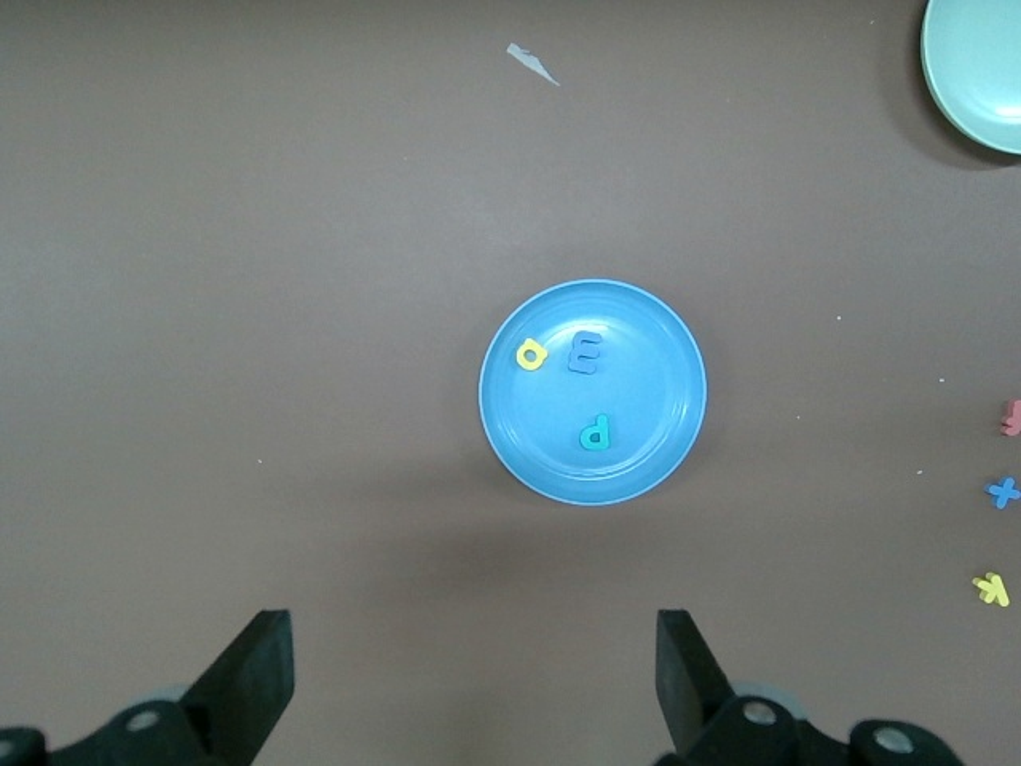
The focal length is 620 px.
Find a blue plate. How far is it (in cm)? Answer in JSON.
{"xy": [594, 371], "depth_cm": 54.9}
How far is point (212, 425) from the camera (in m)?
0.558
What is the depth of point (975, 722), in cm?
59.7
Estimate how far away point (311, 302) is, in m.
0.547
